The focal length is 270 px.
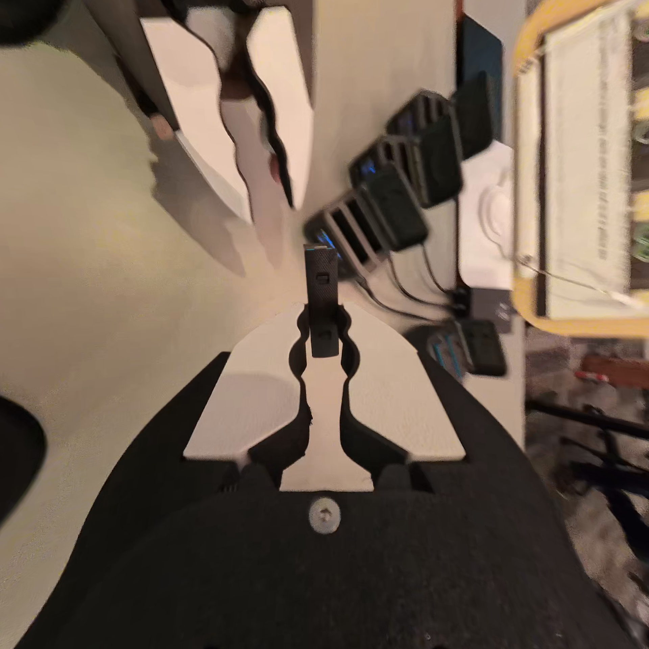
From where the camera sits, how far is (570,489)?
6.084 feet

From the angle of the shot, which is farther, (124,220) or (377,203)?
(377,203)

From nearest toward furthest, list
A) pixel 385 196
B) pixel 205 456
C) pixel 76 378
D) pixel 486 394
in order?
1. pixel 205 456
2. pixel 76 378
3. pixel 385 196
4. pixel 486 394

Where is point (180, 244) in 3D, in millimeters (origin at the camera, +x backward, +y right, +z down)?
(-227, -120, -67)

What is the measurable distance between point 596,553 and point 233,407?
3.76 meters

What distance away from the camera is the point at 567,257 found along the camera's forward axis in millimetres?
267

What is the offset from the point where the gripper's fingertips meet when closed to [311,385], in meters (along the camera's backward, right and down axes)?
(-0.143, -0.014, 0.073)

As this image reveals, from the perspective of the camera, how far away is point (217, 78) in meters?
0.14

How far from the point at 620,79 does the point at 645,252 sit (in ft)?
0.51

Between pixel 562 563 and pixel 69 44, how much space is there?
357mm

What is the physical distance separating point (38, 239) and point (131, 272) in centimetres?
5.5

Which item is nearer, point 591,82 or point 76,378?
point 76,378

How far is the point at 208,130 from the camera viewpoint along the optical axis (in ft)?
0.47

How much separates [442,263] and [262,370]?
353 mm

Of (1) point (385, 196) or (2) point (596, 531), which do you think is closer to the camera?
(1) point (385, 196)

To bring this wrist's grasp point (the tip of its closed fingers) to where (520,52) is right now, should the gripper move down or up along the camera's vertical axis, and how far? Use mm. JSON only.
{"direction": "up", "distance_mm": 275}

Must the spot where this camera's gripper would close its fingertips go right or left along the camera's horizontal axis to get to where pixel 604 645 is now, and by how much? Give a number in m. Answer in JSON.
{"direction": "right", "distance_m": 0.040}

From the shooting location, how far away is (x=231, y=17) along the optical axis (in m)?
0.14

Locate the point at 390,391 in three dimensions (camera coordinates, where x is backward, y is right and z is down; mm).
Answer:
(-79, 19, 20)

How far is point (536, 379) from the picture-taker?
1.76 metres

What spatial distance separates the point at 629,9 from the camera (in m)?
0.24

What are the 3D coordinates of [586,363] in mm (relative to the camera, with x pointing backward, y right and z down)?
(-2030, 1952, 291)

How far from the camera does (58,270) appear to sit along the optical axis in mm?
193

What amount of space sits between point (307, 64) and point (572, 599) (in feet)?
0.72

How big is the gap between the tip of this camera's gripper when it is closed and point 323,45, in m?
0.32

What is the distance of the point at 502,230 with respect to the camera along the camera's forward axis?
41.8cm

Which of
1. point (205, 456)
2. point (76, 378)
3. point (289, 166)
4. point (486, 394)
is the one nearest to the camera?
point (205, 456)
